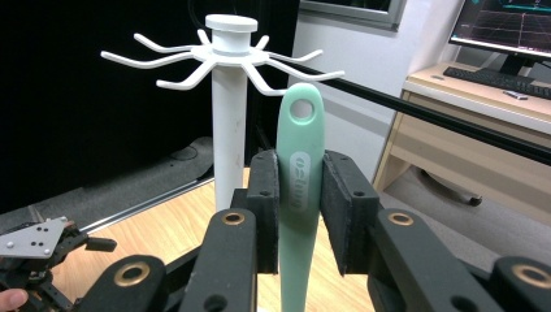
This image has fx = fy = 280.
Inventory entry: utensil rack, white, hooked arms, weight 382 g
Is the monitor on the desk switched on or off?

On

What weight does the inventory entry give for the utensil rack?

382 g

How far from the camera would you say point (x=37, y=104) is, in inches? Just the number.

41

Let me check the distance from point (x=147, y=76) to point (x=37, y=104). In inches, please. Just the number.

17

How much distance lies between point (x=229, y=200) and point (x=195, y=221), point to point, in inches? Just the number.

18

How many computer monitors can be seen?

One

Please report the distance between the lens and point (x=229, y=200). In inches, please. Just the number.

7

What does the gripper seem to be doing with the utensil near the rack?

Hanging it up or taking it down

